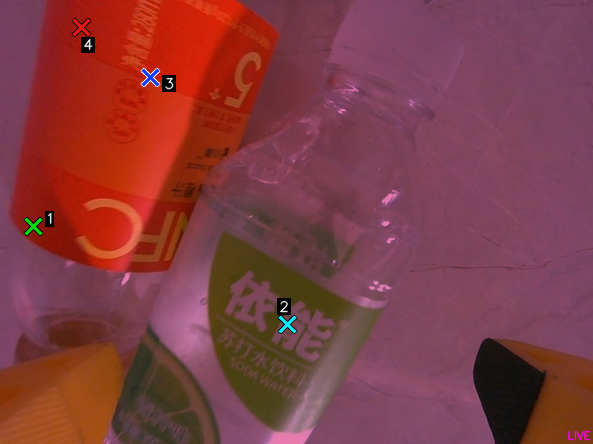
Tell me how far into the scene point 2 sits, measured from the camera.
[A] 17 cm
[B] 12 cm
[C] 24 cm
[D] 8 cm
[D]
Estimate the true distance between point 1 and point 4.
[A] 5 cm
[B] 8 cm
[A]
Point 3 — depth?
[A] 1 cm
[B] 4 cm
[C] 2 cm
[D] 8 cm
[D]
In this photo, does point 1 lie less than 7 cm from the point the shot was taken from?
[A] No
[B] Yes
[A]
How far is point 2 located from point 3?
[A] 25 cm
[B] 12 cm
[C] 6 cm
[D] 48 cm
[C]
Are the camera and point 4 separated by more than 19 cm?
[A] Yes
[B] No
[B]
